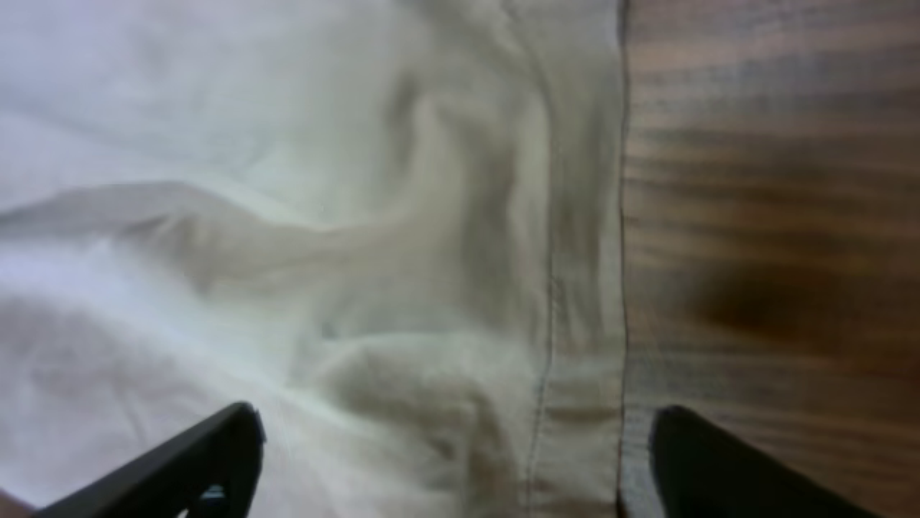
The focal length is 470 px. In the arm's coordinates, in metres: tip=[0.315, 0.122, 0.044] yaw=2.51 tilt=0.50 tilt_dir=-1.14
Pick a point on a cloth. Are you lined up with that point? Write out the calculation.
Cloth: at (311, 213)
Spot straight below the gripper: (533, 339)
Gap right in the image: about -0.085 m
Gap up in the image: about 0.035 m
Image right, in the arm's axes = (cos(yaw), sin(yaw)) = (cos(2.51), sin(2.51)) = (-0.807, 0.590)
Image up, in the arm's axes = (-sin(yaw), cos(yaw)) = (-0.590, -0.807)
Move = gap right * image right + gap up * image up = -0.085 * (-0.807, 0.590) + 0.035 * (-0.590, -0.807) = (0.048, -0.078) m
Target = tip + move = (0.315, 0.122) + (0.048, -0.078) = (0.363, 0.044) m
Distance to move = sqrt(0.048^2 + (-0.078)^2) = 0.092 m
Lined up (within 0.02 m)? 0.092 >= 0.02, so no
